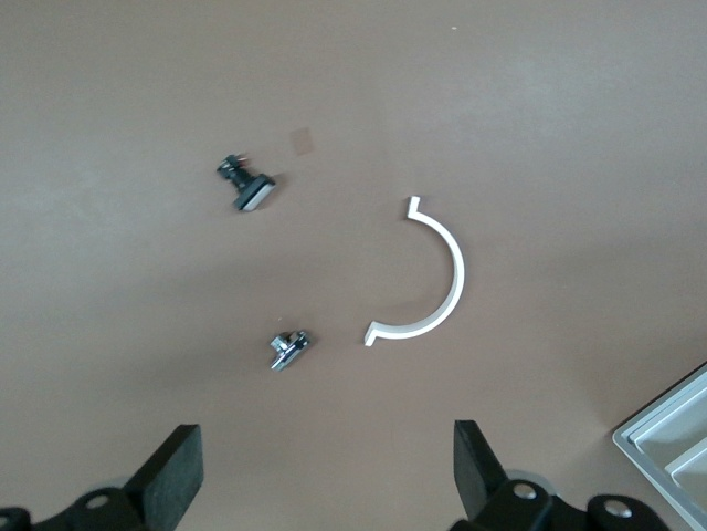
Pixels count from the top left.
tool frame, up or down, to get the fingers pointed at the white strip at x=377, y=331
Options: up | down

down

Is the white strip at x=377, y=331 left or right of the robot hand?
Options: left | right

right

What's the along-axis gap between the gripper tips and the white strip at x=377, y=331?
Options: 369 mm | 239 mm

369 mm

